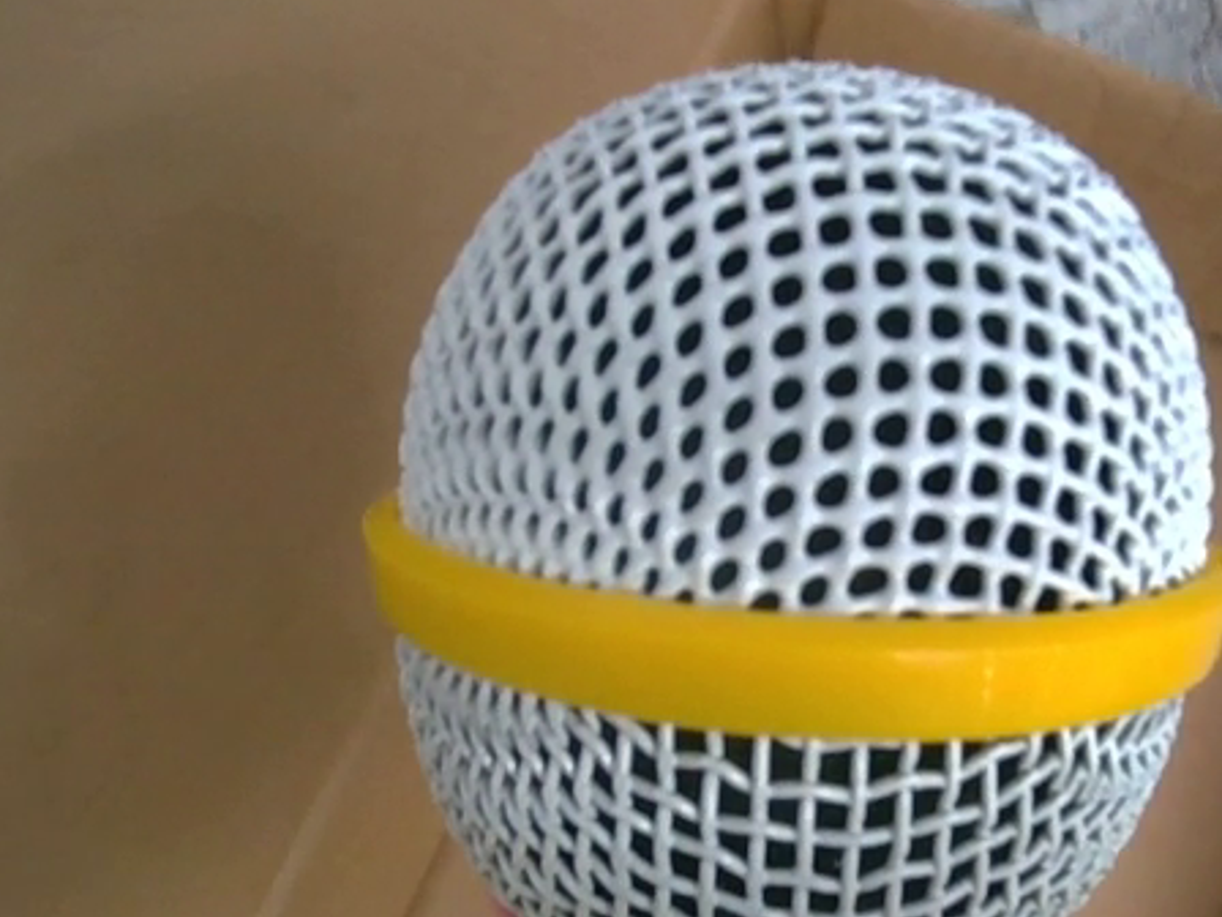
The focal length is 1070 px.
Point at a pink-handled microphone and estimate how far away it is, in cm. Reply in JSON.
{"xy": [808, 345], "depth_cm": 4.4}
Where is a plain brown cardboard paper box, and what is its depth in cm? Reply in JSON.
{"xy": [225, 328], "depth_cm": 13.5}
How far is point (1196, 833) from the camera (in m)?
0.232
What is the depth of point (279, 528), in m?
0.154
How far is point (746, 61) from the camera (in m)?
0.208
